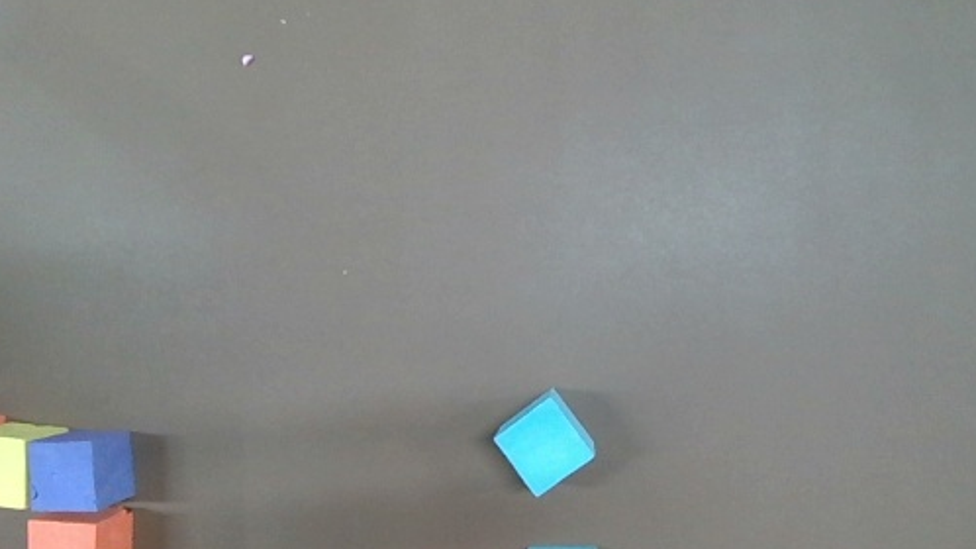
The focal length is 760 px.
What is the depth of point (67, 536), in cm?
65.3
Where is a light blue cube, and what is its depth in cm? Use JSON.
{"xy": [547, 446], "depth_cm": 61.4}
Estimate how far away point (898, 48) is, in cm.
62.0
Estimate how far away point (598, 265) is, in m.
0.655
